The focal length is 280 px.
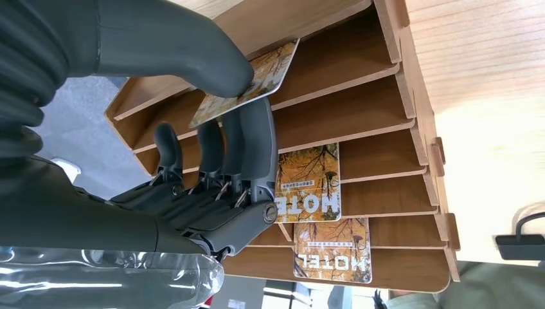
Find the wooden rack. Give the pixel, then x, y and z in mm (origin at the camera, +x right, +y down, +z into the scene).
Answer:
(385, 122), at (55, -17, 133)

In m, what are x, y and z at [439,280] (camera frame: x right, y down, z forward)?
(0.110, 0.079, 0.178)

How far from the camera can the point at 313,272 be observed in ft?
0.631

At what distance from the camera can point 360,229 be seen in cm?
18.4

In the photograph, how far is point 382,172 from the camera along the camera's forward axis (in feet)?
0.487

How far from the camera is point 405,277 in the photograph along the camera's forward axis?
18.9cm

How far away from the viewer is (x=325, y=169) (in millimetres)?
164

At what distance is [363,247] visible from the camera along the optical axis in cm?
18.1

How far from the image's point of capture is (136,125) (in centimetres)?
22.1

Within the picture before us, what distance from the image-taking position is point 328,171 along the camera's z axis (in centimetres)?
16.2

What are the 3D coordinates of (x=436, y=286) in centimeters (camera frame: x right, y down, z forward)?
(10.6, 8.3, 17.7)

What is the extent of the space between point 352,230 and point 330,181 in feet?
0.159
